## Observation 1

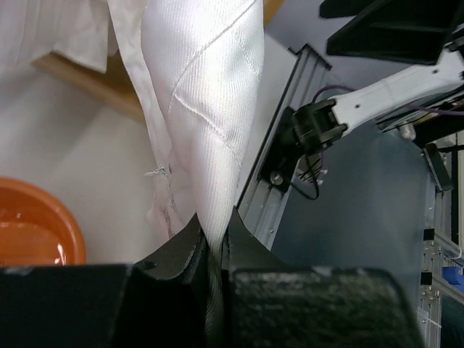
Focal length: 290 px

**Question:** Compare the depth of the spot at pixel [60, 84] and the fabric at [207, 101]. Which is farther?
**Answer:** the spot at pixel [60, 84]

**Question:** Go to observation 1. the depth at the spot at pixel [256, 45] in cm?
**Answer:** 11.6 cm

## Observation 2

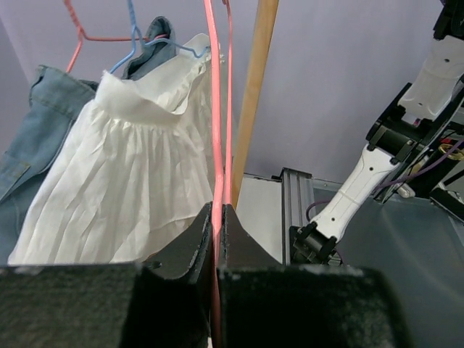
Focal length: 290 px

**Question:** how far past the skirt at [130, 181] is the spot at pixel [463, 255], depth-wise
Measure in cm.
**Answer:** 40.9 cm

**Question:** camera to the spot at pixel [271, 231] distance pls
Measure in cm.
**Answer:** 74.5 cm

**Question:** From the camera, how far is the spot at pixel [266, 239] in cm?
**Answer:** 72.5 cm

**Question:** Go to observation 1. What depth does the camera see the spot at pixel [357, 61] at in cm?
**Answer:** 71.1 cm

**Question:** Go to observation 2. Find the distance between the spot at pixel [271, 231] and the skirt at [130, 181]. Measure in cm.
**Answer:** 47.4 cm

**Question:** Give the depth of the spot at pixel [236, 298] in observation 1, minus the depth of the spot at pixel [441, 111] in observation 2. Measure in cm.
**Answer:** -43.6 cm

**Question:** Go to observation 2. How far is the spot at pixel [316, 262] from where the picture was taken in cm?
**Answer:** 58.0 cm

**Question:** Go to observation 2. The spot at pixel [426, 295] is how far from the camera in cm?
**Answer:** 67.1 cm

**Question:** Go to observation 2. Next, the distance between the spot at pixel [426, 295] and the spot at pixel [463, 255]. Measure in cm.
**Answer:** 20.0 cm

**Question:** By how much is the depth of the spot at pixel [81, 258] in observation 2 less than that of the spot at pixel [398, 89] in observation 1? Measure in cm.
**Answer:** 12.3 cm

